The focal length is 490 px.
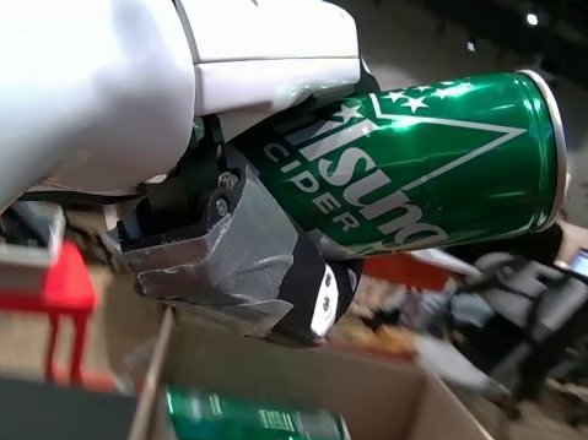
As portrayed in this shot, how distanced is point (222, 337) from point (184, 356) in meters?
0.03

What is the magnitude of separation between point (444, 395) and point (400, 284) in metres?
0.95

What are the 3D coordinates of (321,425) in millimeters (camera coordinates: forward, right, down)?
(336, 19, 145)

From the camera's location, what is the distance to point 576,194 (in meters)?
5.28

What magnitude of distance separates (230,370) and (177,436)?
6.3 cm

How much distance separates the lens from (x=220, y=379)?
0.36 m

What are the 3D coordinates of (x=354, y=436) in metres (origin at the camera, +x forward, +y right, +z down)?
(0.385, 0.049, 0.176)

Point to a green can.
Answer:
(415, 182)

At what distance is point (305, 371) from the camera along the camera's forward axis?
36.9 centimetres

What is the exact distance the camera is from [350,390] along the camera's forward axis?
37.9 centimetres

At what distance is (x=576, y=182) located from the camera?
5.31 m

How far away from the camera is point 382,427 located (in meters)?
0.39

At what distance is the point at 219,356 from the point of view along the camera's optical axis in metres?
0.36

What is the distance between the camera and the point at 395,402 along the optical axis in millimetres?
388
